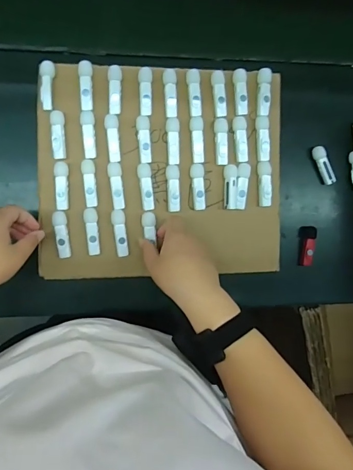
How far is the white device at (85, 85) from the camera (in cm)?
51.5
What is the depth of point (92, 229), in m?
0.519
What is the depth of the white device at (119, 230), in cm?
52.6
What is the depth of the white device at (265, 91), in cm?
54.8
